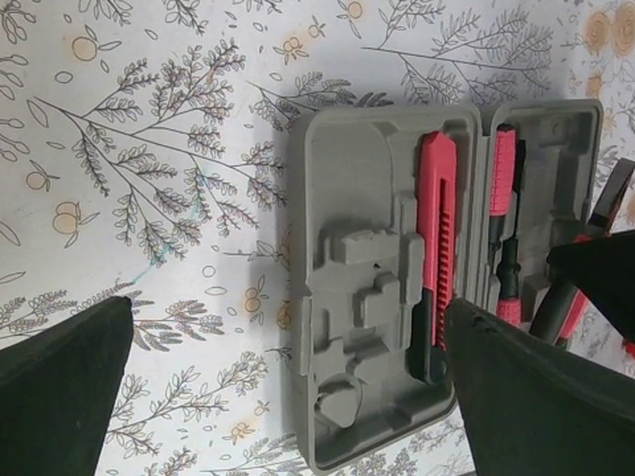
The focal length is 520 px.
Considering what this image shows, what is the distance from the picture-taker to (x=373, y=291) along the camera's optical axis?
291 mm

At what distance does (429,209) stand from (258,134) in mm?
113

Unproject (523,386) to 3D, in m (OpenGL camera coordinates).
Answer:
(0.039, -0.028, -0.099)

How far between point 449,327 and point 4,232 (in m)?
0.168

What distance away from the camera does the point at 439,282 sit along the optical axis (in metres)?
0.318

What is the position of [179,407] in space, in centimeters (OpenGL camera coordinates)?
(-7.0, -8.6, -25.6)

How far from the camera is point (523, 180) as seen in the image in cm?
34.2

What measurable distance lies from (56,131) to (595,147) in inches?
13.81

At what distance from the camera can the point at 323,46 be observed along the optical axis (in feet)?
0.840

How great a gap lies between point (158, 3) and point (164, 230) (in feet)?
0.314

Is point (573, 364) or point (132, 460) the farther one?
point (132, 460)

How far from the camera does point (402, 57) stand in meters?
0.286

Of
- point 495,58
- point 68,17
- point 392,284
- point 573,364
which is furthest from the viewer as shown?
point 495,58

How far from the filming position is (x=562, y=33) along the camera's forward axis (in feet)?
1.184

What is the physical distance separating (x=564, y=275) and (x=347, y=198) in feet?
0.533

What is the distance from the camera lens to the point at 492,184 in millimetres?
319

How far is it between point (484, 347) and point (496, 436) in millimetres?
19

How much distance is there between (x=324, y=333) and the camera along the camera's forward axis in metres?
0.286

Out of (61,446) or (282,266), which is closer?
(61,446)

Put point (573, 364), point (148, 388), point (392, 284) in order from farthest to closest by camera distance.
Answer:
point (392, 284) → point (148, 388) → point (573, 364)

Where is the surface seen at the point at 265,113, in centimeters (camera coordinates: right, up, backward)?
(-2.5, 6.0, -24.6)

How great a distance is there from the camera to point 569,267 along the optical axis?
0.331 metres

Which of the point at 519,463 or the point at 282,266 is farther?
the point at 282,266
